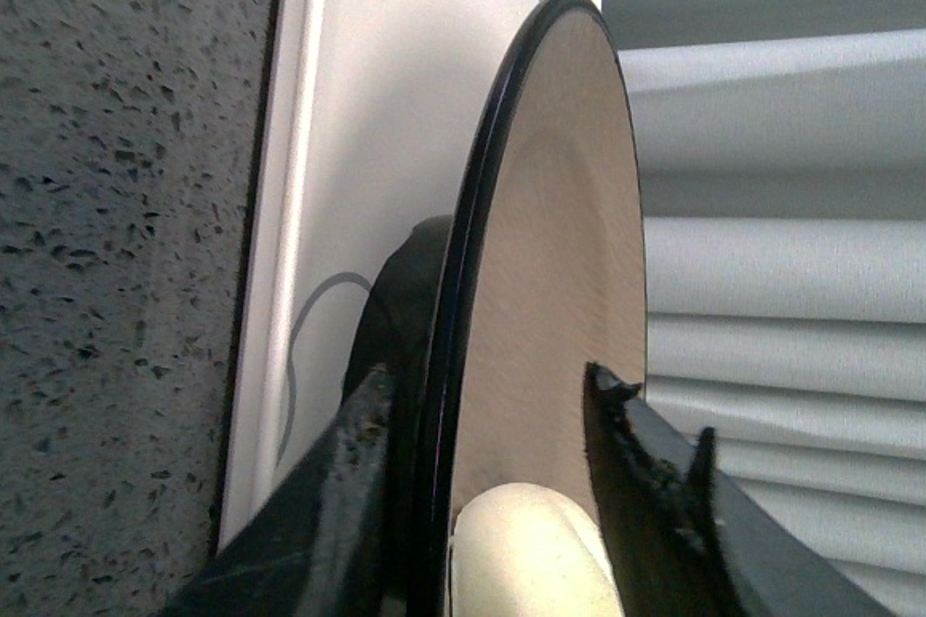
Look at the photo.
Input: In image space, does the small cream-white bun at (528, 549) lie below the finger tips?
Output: Yes.
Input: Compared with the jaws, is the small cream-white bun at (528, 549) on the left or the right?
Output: Should be right.
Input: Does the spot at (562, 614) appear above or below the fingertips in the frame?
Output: In the frame, the spot at (562, 614) is below the fingertips.
